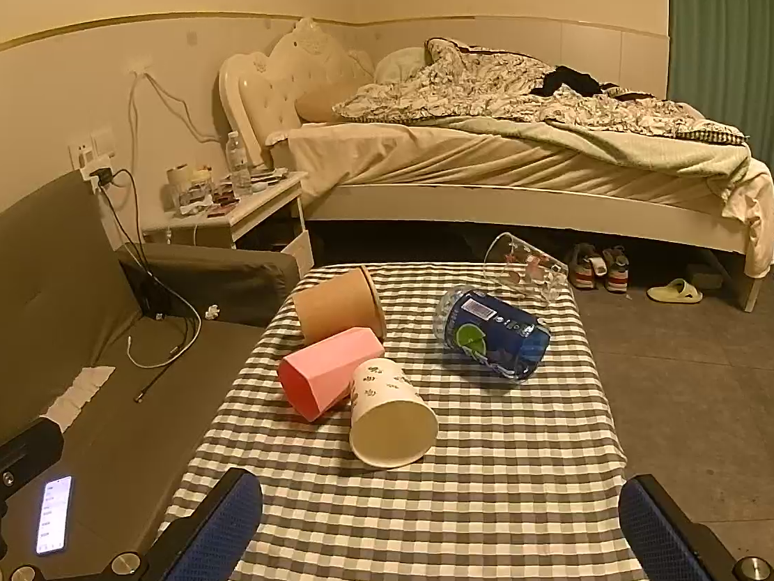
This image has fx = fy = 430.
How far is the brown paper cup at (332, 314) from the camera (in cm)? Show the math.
True size: about 8.7 cm
Edges: (300, 324), (379, 301)
Size in pixels = sqrt((379 - 300)^2 + (324 - 301)^2) = 82 px
Distance from the camera = focal length * true size / size in pixels = 430 * 8.7 / 82 = 45.6 cm
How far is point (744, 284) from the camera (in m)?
1.44
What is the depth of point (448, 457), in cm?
36.6
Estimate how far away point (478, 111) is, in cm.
136.8
